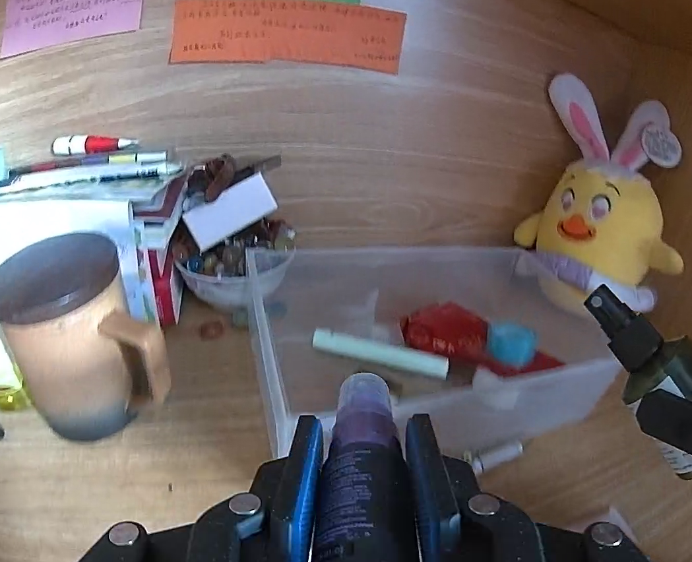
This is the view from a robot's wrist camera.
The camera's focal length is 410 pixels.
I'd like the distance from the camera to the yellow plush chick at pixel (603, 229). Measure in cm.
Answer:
Roughly 34.9 centimetres
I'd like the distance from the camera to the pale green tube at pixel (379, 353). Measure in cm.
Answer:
Roughly 30.6 centimetres
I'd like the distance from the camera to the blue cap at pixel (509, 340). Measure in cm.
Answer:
Roughly 28.1 centimetres
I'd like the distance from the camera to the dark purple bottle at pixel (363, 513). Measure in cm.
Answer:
Roughly 7.9 centimetres
